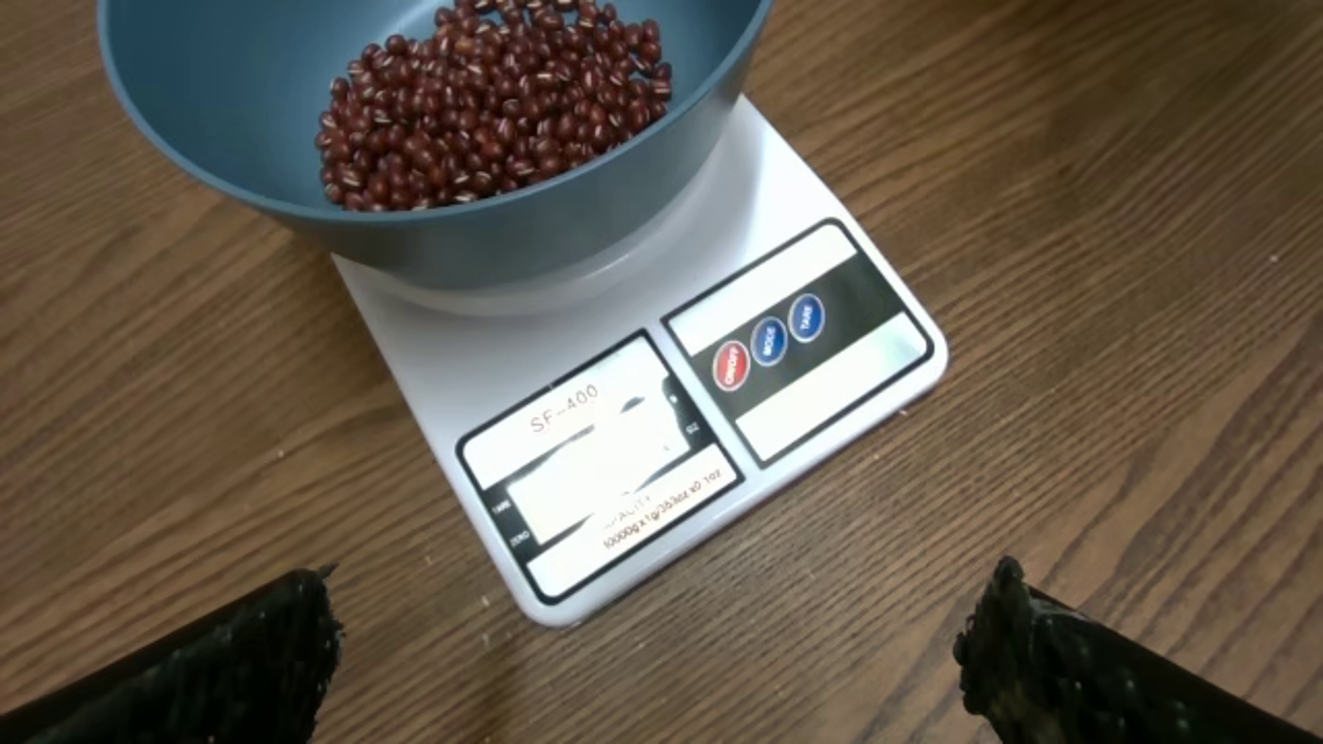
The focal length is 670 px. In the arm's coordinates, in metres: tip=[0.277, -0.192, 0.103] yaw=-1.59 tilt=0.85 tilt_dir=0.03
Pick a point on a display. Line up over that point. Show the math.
Display: at (600, 461)
Spot straight below the gripper: (681, 634)
Offset right in the image ≈ -0.023 m
Offset up in the image ≈ 0.048 m
Image right, in the arm's axes = (cos(yaw), sin(yaw)) = (cos(-1.59), sin(-1.59)) = (-0.019, -1.000)
Image up, in the arm's axes = (-sin(yaw), cos(yaw)) = (1.000, -0.019)
Move = offset right · image right + offset up · image up = -0.023 · (-0.019, -1.000) + 0.048 · (1.000, -0.019) = (0.048, 0.022) m
New position = tip + move = (0.277, -0.192) + (0.048, 0.022) = (0.325, -0.170) m
Length of the move = √(0.048² + 0.022²) = 0.053 m
Lined up to begin with (within 0.02 m)? 0.053 ≥ 0.02, so no
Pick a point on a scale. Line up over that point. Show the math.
Scale: at (631, 389)
Spot straight below the gripper: (681, 634)
Offset right in the image ≈ -0.014 m
Offset up in the image ≈ 0.070 m
Image right, in the arm's axes = (cos(yaw), sin(yaw)) = (cos(-1.59), sin(-1.59)) = (-0.019, -1.000)
Image up, in the arm's axes = (-sin(yaw), cos(yaw)) = (1.000, -0.019)
Move = offset right · image right + offset up · image up = -0.014 · (-0.019, -1.000) + 0.070 · (1.000, -0.019) = (0.070, 0.013) m
New position = tip + move = (0.277, -0.192) + (0.070, 0.013) = (0.347, -0.179) m
Length of the move = √(0.070² + 0.013²) = 0.071 m
Lined up to begin with (within 0.02 m)? 0.071 ≥ 0.02, so no
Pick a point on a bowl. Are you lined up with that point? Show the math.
Bowl: at (222, 65)
Spot straight below the gripper: (681, 634)
Offset right in the image ≈ -0.128 m
Offset up in the image ≈ 0.148 m
Image right, in the arm's axes = (cos(yaw), sin(yaw)) = (cos(-1.59), sin(-1.59)) = (-0.019, -1.000)
Image up, in the arm's axes = (-sin(yaw), cos(yaw)) = (1.000, -0.019)
Move = offset right · image right + offset up · image up = -0.128 · (-0.019, -1.000) + 0.148 · (1.000, -0.019) = (0.150, 0.125) m
New position = tip + move = (0.277, -0.192) + (0.150, 0.125) = (0.427, -0.067) m
Length of the move = √(0.150² + 0.125²) = 0.195 m
Lined up (within 0.02 m)? 0.195 ≥ 0.02, so no
